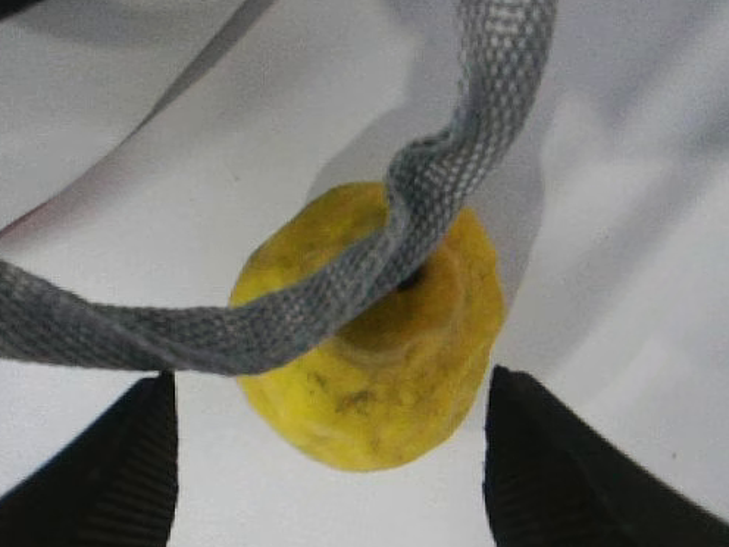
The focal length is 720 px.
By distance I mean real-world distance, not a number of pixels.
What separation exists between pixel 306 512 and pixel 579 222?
0.396ft

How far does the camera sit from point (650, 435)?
0.210 m

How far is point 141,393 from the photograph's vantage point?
0.350 feet

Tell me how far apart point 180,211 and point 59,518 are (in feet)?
0.546

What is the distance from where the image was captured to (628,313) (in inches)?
8.36

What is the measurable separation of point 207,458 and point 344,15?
5.81 inches

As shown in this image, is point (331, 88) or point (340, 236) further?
point (331, 88)

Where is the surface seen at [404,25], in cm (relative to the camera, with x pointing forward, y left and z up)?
(22.6, -1.3, 7.7)

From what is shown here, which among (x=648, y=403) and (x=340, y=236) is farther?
(x=648, y=403)

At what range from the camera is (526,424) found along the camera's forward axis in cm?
10.0

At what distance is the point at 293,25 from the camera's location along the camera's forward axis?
22.9 centimetres

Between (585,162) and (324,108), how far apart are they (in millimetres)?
81

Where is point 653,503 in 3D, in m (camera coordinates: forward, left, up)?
(0.082, -0.032, -0.025)

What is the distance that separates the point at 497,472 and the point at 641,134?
0.449 ft

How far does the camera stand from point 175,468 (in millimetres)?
117

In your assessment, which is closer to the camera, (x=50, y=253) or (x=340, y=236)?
(x=340, y=236)

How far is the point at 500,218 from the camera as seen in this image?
0.720 feet

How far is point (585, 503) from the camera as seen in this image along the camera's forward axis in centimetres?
8.3

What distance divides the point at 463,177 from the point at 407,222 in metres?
0.013

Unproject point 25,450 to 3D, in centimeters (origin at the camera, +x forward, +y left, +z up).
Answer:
(23.9, 11.4, -5.9)

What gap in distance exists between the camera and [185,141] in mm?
233
